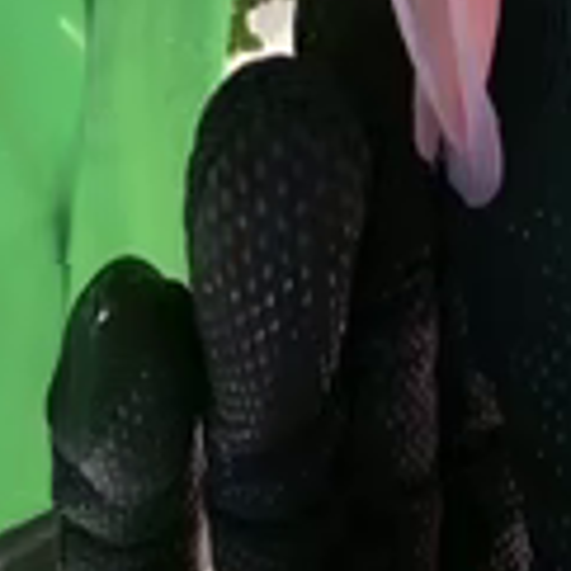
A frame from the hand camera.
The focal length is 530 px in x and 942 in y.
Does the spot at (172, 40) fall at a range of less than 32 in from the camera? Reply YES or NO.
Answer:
NO
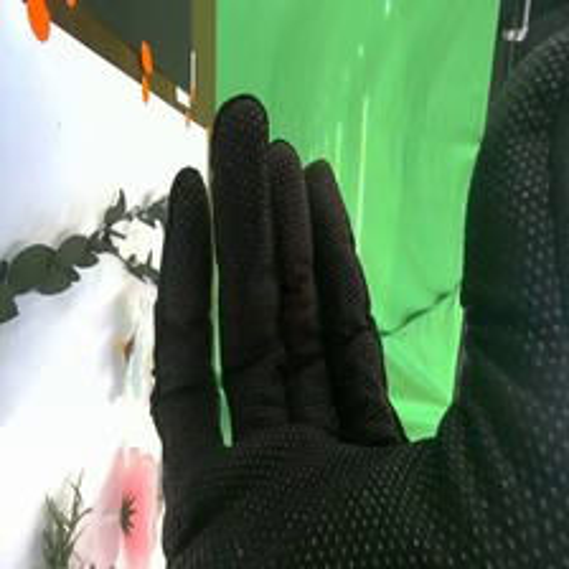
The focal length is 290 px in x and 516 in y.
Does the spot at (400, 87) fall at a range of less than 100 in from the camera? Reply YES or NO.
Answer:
YES
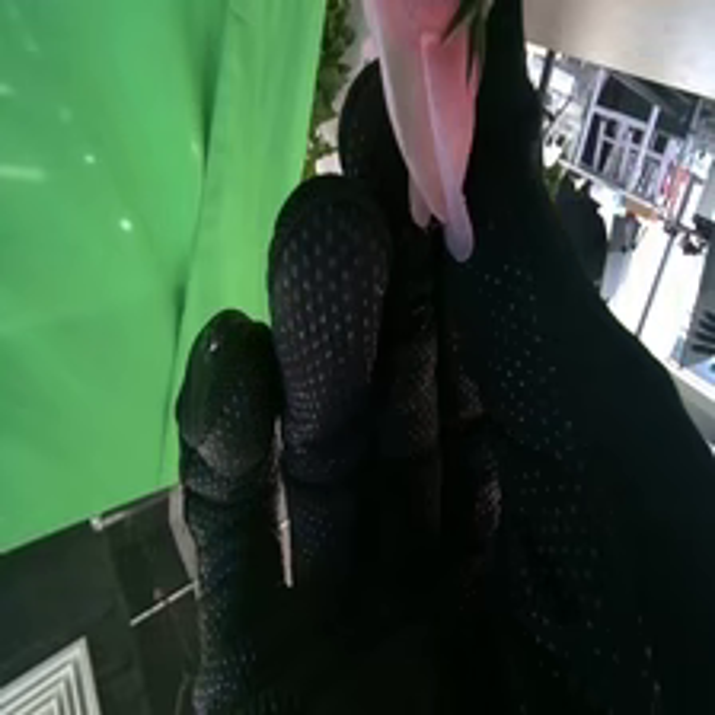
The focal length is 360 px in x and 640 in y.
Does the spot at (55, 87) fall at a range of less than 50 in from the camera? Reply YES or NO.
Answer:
YES
